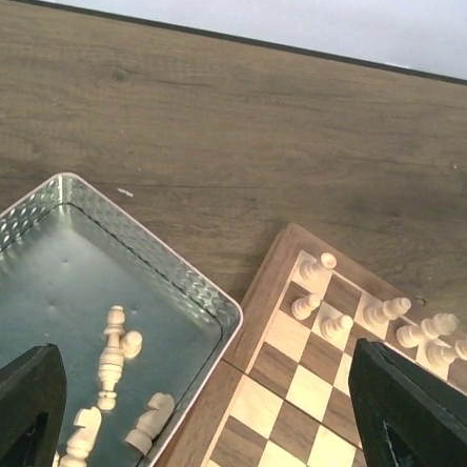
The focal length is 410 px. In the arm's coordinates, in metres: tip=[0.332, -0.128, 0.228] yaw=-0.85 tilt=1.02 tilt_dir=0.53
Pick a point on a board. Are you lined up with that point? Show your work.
Board: at (289, 413)
Going straight down, the gripper lands at: (114, 436)
Offset right in the image ≈ 0.117 m
Offset up in the image ≈ 0.015 m
Image right, in the arm's axes = (cos(yaw), sin(yaw)) = (cos(-0.85), sin(-0.85)) = (0.660, -0.751)
Image up, in the arm's axes = (-sin(yaw), cos(yaw)) = (0.751, 0.660)
Move = offset right · image right + offset up · image up = 0.117 · (0.660, -0.751) + 0.015 · (0.751, 0.660) = (0.088, -0.078) m
Target = tip + move = (0.332, -0.128) + (0.088, -0.078) = (0.420, -0.206) m
Length of the move = √(0.088² + (-0.078)²) = 0.118 m
Lined up (within 0.02 m)? 0.118 ≥ 0.02, so no
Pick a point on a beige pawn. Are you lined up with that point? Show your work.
Beige pawn: at (303, 306)
Going straight down, the gripper lands at: (114, 436)
Offset right in the image ≈ 0.129 m
Offset up in the image ≈ 0.089 m
Image right, in the arm's axes = (cos(yaw), sin(yaw)) = (cos(-0.85), sin(-0.85)) = (0.660, -0.751)
Image up, in the arm's axes = (-sin(yaw), cos(yaw)) = (0.751, 0.660)
Move = offset right · image right + offset up · image up = 0.129 · (0.660, -0.751) + 0.089 · (0.751, 0.660) = (0.152, -0.038) m
Target = tip + move = (0.332, -0.128) + (0.152, -0.038) = (0.484, -0.166) m
Length of the move = √(0.152² + (-0.038)²) = 0.157 m
Lined up (within 0.02 m)? 0.157 ≥ 0.02, so no
